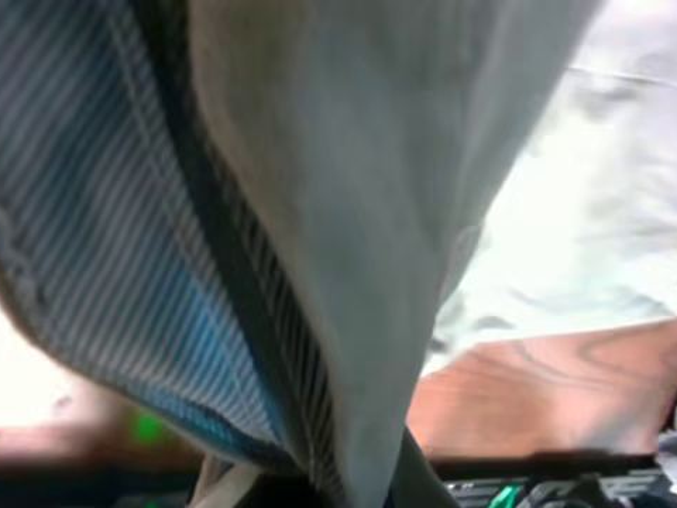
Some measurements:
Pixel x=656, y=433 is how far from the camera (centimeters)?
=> 60.9
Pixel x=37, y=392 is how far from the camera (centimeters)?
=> 24.9
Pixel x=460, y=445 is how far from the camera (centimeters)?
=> 44.2
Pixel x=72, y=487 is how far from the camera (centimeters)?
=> 28.1
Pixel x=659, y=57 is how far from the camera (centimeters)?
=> 26.7
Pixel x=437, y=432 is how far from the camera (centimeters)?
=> 41.4
